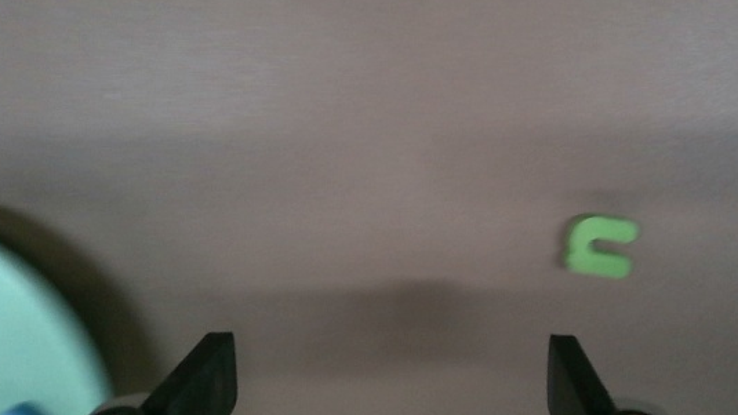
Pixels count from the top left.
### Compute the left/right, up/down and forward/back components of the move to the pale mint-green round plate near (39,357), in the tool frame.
Left by 15.6 cm, down by 2.7 cm and forward by 6.1 cm.

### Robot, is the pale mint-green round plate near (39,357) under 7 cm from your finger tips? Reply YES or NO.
NO.

